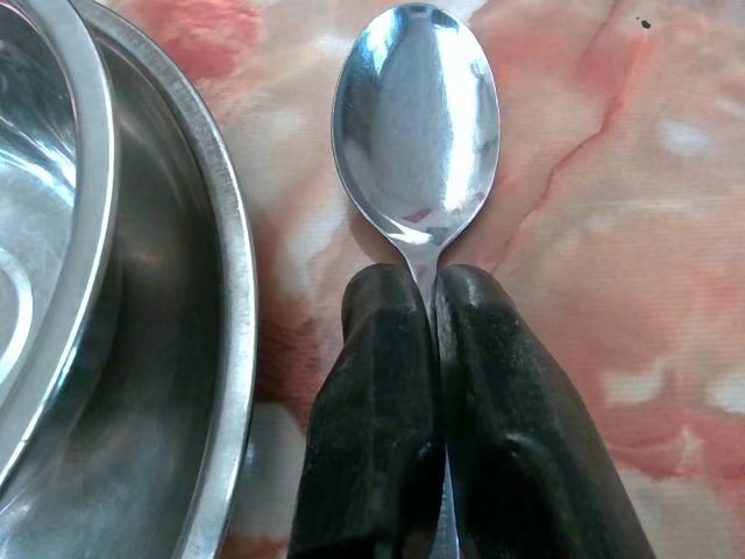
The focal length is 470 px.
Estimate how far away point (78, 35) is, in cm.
7.7
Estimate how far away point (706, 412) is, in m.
0.097
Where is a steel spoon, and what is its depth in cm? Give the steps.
Position in the image: (416, 122)
Edge pixels: (335, 163), (496, 163)
Apparent span = 496 - 335 = 161 px
True span ≈ 4.2 cm
Depth = focal length * true span / apparent span = 470 * 4.2 / 161 = 12.3 cm
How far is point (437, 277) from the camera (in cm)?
9.2
